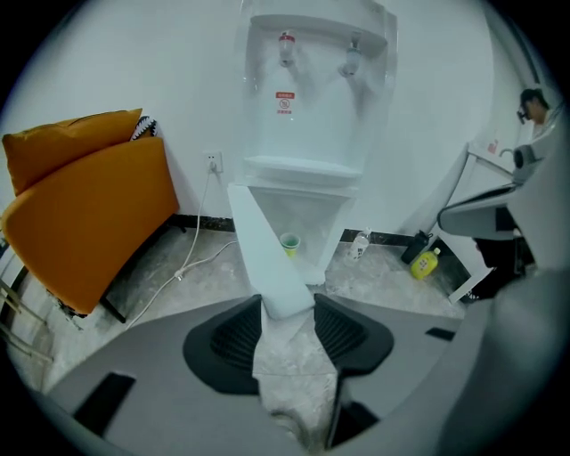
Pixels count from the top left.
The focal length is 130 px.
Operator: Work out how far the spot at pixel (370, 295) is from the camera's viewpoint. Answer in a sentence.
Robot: The z-distance from the camera to the spot at pixel (370, 295) is 494 mm.
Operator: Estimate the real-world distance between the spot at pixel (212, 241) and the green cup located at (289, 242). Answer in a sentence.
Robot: Taking depth into account, the spot at pixel (212, 241) and the green cup located at (289, 242) are 426 mm apart.
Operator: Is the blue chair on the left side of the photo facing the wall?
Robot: The chair on the left is orange, not blue.
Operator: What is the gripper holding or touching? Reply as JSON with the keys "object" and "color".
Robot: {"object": "door or panel of the water dispenser", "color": "white"}
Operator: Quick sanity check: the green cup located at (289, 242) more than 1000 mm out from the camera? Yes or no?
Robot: No.
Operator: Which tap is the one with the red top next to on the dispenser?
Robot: a grey or clear tap
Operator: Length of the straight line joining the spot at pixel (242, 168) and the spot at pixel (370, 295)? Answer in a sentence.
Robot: The straight-line distance between the spot at pixel (242, 168) and the spot at pixel (370, 295) is 660 mm.
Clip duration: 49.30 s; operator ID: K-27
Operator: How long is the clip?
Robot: 49.30 s
